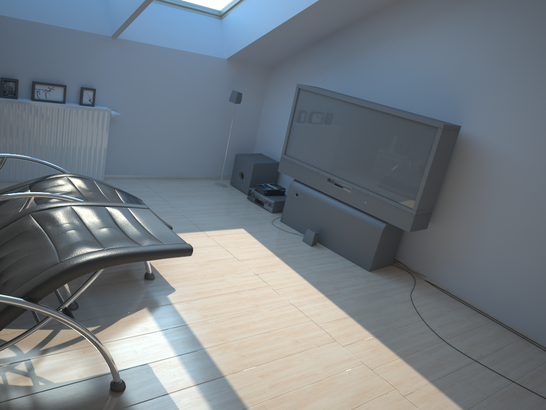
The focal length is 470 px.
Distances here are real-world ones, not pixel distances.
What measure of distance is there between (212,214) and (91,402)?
281 centimetres

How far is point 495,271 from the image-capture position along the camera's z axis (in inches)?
154

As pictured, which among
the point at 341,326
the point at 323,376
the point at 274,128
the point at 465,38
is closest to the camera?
the point at 323,376

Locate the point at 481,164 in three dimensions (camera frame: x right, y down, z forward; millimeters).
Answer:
(1753, -339, 3981)

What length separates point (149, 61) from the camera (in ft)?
16.7

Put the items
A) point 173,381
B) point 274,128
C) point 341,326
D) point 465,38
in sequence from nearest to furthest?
point 173,381 < point 341,326 < point 465,38 < point 274,128

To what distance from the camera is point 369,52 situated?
4.84 m

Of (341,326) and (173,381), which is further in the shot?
(341,326)

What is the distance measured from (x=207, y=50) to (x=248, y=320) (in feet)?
11.5

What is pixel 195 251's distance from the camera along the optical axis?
13.1 feet

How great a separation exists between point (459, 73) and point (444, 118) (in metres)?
0.40

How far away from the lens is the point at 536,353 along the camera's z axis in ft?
11.7

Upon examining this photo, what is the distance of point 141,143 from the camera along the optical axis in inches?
212

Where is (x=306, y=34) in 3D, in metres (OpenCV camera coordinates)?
(0.36, -1.86, 5.16)

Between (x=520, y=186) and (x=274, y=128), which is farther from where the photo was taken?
(x=274, y=128)

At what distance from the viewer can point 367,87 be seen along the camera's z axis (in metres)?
4.88

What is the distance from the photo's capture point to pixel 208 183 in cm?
589

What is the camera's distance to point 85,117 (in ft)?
15.6

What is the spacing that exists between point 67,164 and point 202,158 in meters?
1.66

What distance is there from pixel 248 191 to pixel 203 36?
1873 millimetres

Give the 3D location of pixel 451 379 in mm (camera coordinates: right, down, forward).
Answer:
(1133, 1106, 3004)

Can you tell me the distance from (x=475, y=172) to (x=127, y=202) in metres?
2.87

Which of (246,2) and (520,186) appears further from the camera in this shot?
(246,2)
